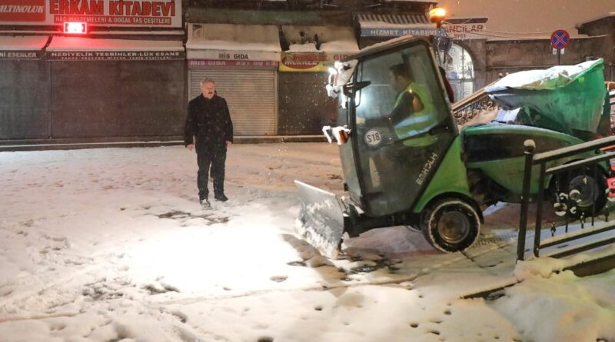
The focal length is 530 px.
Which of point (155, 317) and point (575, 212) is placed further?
point (575, 212)

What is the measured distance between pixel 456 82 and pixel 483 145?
2381 centimetres

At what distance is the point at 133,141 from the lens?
17.6 meters

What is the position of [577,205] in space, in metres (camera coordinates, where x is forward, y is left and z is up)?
(5.61, -2.86, -0.37)

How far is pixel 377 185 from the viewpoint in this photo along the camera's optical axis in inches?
211

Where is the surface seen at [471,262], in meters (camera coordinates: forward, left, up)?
(5.12, -1.58, -0.88)

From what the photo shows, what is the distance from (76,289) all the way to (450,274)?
330cm

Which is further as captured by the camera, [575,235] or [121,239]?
[121,239]

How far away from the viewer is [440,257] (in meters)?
5.30

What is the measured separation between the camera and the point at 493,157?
224 inches

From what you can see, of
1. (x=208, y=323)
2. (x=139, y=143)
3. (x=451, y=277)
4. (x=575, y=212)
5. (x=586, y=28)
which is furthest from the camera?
(x=586, y=28)

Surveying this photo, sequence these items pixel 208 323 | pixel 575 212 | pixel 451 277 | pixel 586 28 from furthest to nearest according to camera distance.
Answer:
1. pixel 586 28
2. pixel 575 212
3. pixel 451 277
4. pixel 208 323

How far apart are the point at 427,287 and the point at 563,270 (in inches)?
42.6

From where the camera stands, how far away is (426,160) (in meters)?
5.27

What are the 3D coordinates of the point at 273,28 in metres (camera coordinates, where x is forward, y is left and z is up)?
(18.64, 1.20, 5.00)

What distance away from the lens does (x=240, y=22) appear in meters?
18.6

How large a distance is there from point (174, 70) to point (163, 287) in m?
14.4

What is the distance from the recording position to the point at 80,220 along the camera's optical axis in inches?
279

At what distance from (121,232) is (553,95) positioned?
542cm

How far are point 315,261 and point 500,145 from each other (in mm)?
2361

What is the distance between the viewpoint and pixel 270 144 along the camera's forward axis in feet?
58.5

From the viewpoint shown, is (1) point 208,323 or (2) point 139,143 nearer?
(1) point 208,323

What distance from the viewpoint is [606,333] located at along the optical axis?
3426 millimetres
